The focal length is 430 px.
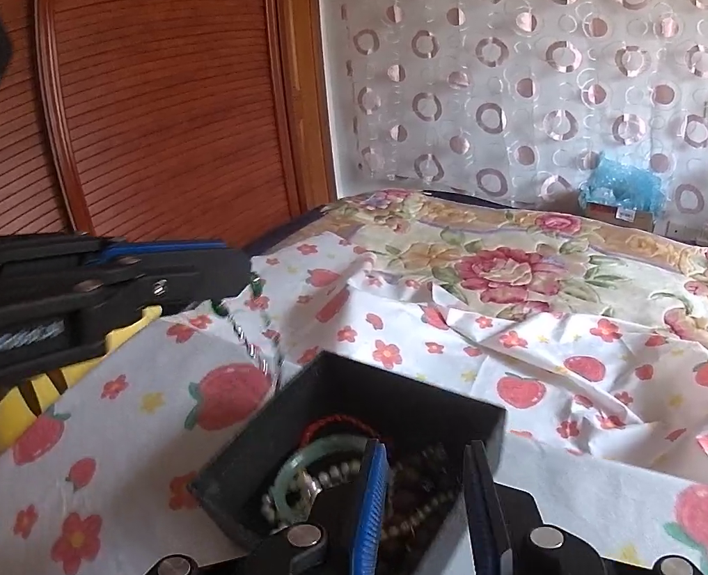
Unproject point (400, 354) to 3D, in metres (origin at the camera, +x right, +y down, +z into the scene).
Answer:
(0.076, 0.110, 0.695)

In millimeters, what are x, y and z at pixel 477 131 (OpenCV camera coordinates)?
(549, -748, 1862)

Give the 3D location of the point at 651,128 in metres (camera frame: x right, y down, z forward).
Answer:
(1.212, -0.740, 1.420)

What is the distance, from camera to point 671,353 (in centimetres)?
58.3

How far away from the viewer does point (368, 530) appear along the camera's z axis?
0.246 ft

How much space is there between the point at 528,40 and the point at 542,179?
2.164 feet

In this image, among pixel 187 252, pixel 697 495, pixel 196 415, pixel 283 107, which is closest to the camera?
pixel 187 252

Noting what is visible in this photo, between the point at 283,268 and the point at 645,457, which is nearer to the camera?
the point at 645,457

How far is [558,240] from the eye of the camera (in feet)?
3.58

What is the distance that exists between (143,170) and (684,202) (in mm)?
1968

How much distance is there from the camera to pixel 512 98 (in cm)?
169.9

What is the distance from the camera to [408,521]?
0.610ft

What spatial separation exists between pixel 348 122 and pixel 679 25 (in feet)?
5.54

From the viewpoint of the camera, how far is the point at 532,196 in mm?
1870

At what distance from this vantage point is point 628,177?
1.54m

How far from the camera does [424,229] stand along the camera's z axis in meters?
1.25

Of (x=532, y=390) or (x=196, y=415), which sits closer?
(x=196, y=415)

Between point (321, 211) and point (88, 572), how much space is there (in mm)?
1240

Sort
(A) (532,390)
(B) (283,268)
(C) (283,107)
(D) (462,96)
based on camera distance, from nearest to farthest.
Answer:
(A) (532,390) < (B) (283,268) < (C) (283,107) < (D) (462,96)

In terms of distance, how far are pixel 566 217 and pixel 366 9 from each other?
1475 millimetres

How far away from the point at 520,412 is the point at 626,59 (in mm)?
1629

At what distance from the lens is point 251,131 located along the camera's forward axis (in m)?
1.17

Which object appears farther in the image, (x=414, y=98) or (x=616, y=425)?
(x=414, y=98)
